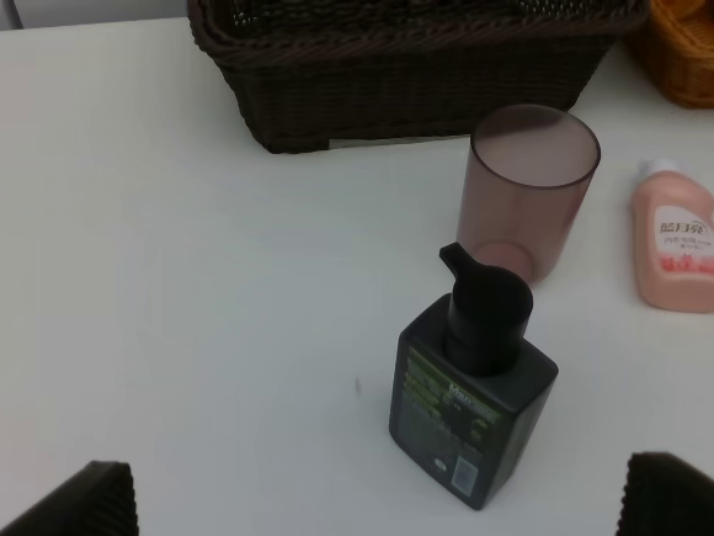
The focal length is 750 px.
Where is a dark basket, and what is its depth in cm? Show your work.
Location: (414, 73)
Edge pixels: (223, 77), (591, 77)
Span in the image = 591 - 223 = 368 px
Physical span ≈ 26.1 cm
Distance from the camera = focal length · physical span / span in the image = 750 · 26.1 / 368 = 53.2 cm
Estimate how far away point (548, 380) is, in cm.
32.2
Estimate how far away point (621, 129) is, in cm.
60.0
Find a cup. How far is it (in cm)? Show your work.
Location: (529, 191)
Edge pixels: (467, 164), (576, 211)
Span in the image = √((576 - 467)² + (211 - 164)²) = 119 px
Physical span ≈ 6.8 cm
Distance from the camera = focal length · physical span / span in the image = 750 · 6.8 / 119 = 42.9 cm
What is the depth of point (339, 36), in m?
0.48
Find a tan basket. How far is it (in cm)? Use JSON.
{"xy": [703, 60], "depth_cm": 55.9}
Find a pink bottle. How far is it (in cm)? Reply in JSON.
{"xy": [682, 239], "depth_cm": 47.3}
